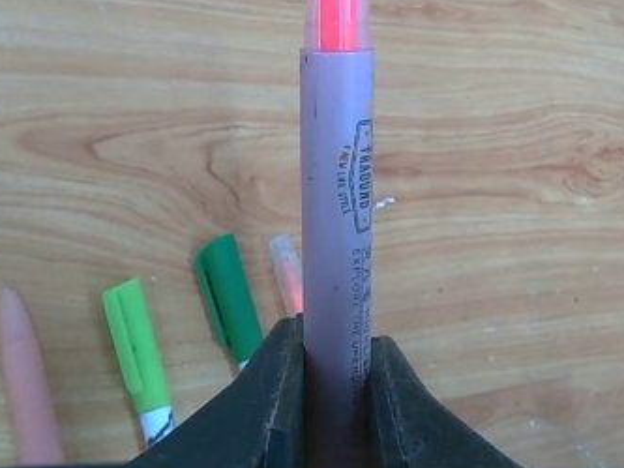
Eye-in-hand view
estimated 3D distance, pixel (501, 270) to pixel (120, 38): 17 centimeters
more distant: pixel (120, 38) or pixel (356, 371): Pixel (120, 38)
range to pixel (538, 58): 35 centimeters
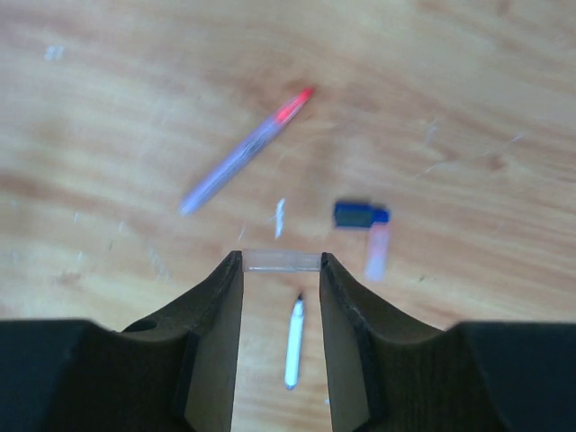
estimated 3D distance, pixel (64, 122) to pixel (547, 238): 31 centimeters
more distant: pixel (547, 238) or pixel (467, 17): Pixel (547, 238)
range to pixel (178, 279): 24 centimeters
